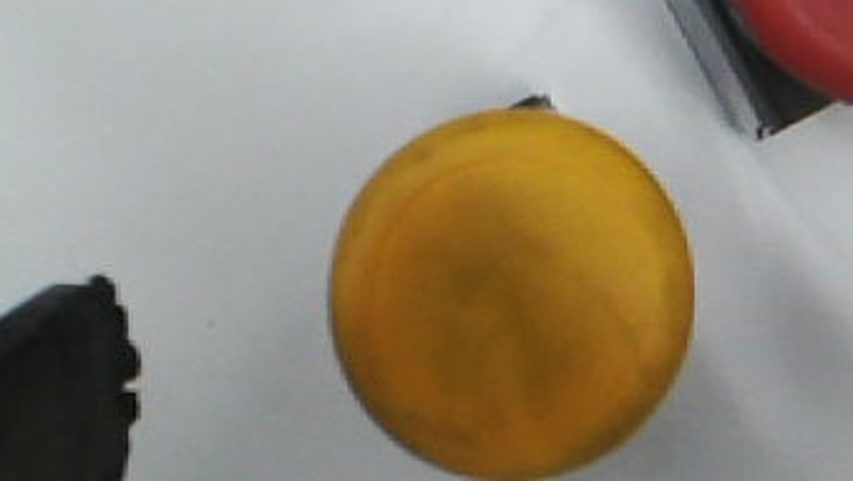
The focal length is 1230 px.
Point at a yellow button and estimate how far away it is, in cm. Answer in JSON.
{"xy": [514, 275], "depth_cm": 12.7}
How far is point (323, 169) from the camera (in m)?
0.201
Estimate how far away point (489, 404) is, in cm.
12.6
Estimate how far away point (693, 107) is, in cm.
20.3
